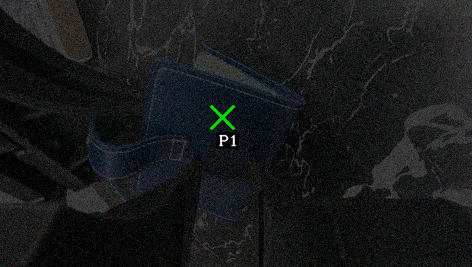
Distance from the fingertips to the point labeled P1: 0.03 m.
